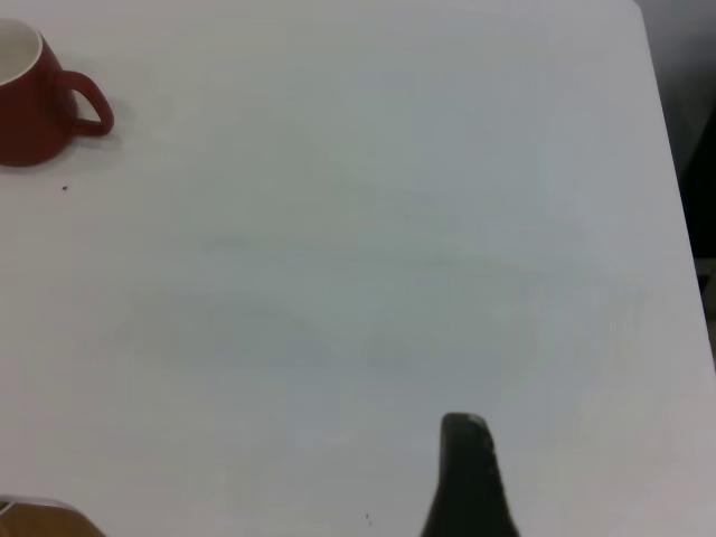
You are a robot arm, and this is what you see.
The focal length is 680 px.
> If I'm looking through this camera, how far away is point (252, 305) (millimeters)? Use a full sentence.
The distance from the camera to point (252, 305) is 502 mm.
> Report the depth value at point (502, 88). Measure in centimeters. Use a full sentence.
Point (502, 88) appears at a camera distance of 61.4 cm.
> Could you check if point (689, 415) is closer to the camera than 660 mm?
Yes
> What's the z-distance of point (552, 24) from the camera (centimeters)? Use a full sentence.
Along the camera's viewing axis, point (552, 24) is 65.7 cm out.
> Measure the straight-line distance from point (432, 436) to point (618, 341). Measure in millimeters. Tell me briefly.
Straight-line distance, point (432, 436) to point (618, 341): 156 mm.
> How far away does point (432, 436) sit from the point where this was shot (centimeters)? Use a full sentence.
From the lens, point (432, 436) is about 45.9 cm away.
